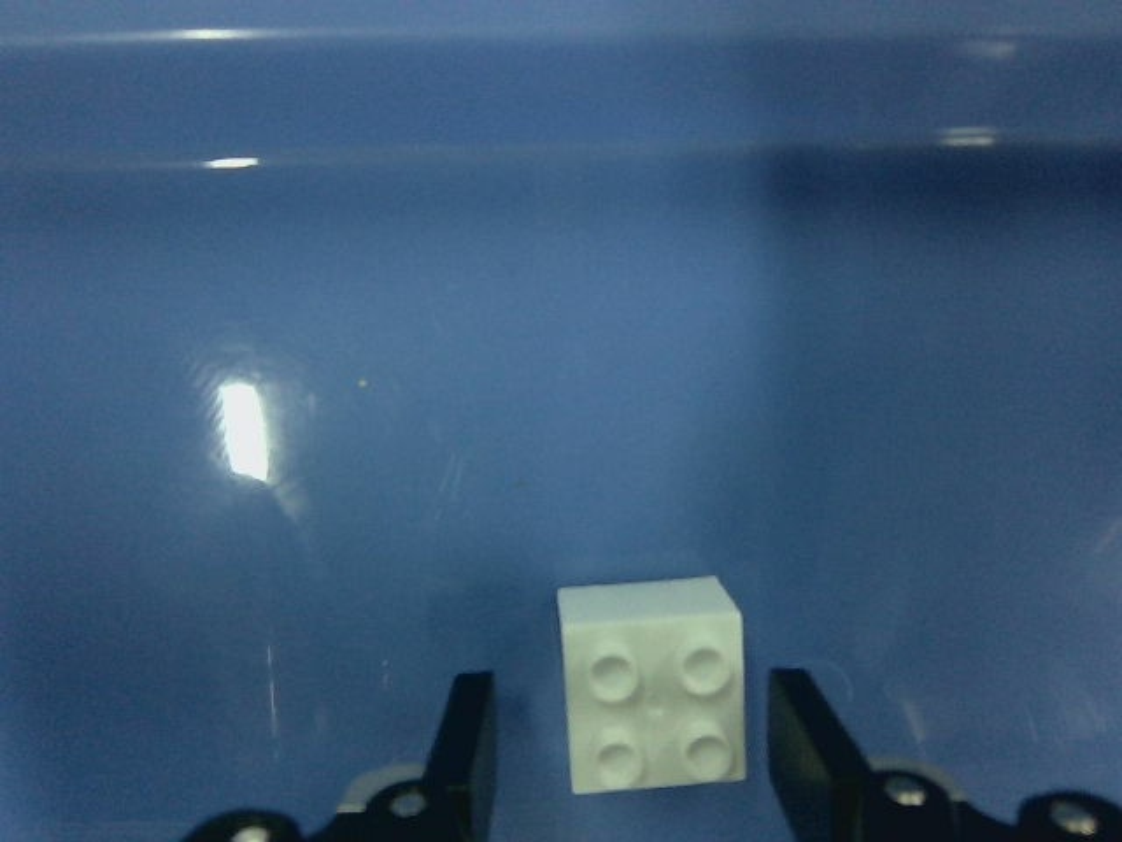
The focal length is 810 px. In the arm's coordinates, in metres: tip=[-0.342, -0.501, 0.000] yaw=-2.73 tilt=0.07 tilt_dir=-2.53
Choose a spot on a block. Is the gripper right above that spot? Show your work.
Block: pixel (653, 649)
Where the gripper would land: (628, 716)
Offset right in the image ≈ 0.003 m
Offset up in the image ≈ 0.021 m
Image right, in the arm's axes = (cos(yaw), sin(yaw)) = (cos(-2.73), sin(-2.73)) = (-0.916, -0.400)
Image up, in the arm's axes = (-sin(yaw), cos(yaw)) = (0.400, -0.916)
Move = offset right × image right + offset up × image up = 0.003 × (-0.916, -0.400) + 0.021 × (0.400, -0.916) = (0.006, -0.020) m
New position = tip + move = (-0.342, -0.501) + (0.006, -0.020) = (-0.336, -0.521) m
Length of the move = √(0.006² + (-0.020)²) = 0.021 m
Lined up (within 0.02 m)? 0.021 ≥ 0.02, so no
